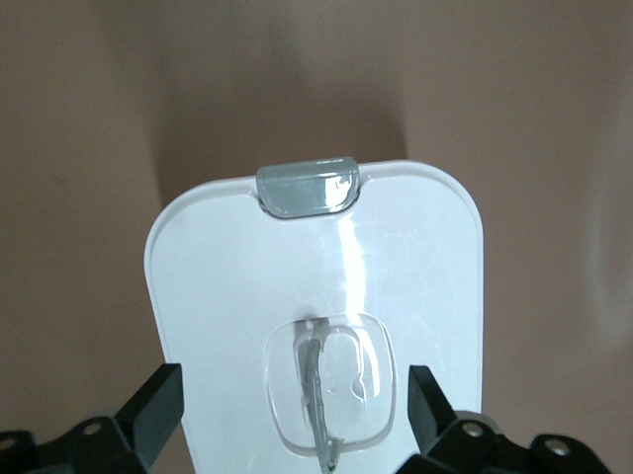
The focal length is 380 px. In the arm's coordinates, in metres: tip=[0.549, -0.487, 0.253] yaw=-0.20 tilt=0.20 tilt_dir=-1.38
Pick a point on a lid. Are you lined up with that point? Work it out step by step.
Lid: pixel (295, 321)
Spot straight below the gripper: (293, 290)
Error right in the picture ≈ 0.001 m
Error up in the picture ≈ -0.024 m
Picture right, in the arm's axes = (cos(yaw), sin(yaw)) = (cos(-0.20), sin(-0.20)) = (0.980, -0.199)
Picture up, in the arm's axes = (-sin(yaw), cos(yaw)) = (0.199, 0.980)
Move = error right · picture right + error up · picture up = 0.001 · (0.980, -0.199) + (-0.024) · (0.199, 0.980) = (-0.004, -0.024) m
New position = tip + move = (0.549, -0.487) + (-0.004, -0.024) = (0.545, -0.511) m
Distance to move = √((-0.004)² + (-0.024)²) = 0.024 m
Lined up (within 0.02 m)? 0.024 ≥ 0.02, so no
